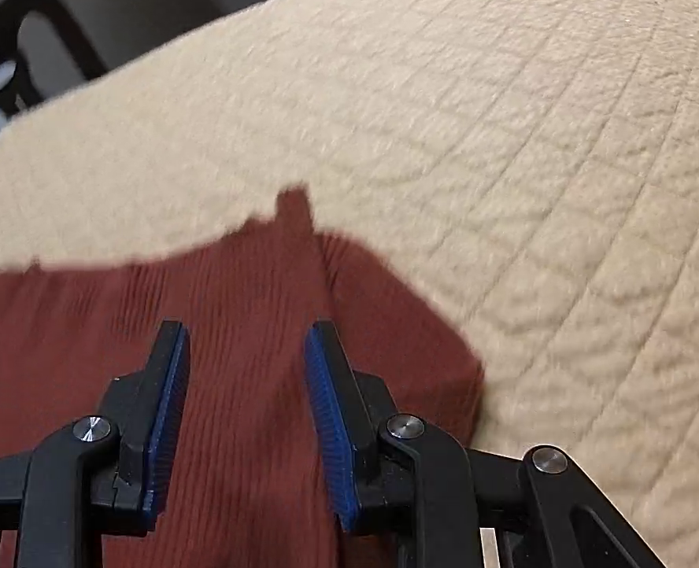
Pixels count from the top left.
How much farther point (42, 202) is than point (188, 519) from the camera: 22.0 cm.
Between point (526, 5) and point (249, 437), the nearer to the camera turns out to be point (249, 437).
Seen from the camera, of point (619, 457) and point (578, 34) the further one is point (578, 34).
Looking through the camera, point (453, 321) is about 17.8 cm away.
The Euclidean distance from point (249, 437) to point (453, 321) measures 8.4 cm.
